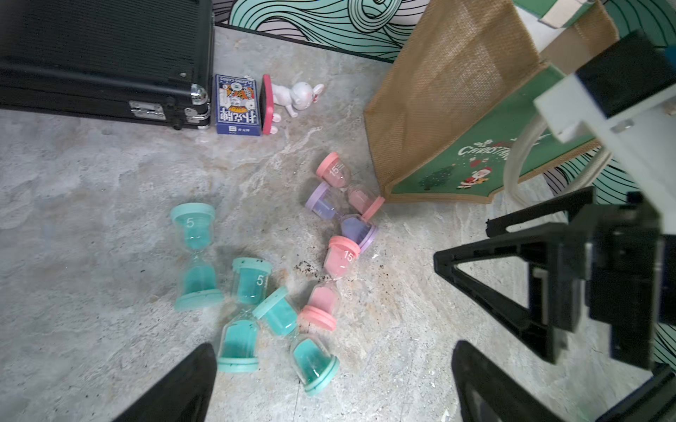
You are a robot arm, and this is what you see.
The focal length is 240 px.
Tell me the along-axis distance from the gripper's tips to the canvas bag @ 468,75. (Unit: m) 0.228 m
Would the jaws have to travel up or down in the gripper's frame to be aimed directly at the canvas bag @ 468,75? up
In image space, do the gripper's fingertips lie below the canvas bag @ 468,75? yes
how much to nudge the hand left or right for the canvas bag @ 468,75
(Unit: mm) 146 mm to the right
